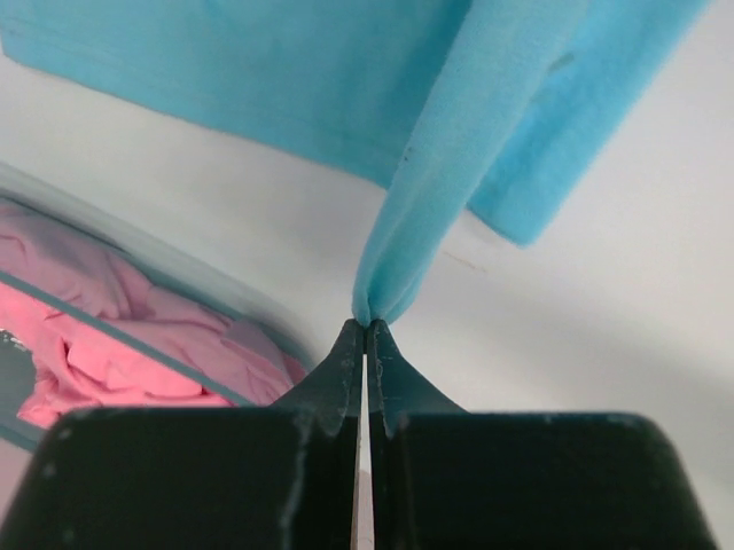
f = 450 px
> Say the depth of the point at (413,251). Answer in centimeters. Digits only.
15.3
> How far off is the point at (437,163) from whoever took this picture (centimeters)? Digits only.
14.7
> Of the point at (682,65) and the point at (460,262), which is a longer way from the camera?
point at (460,262)
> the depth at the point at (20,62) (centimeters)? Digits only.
23.9
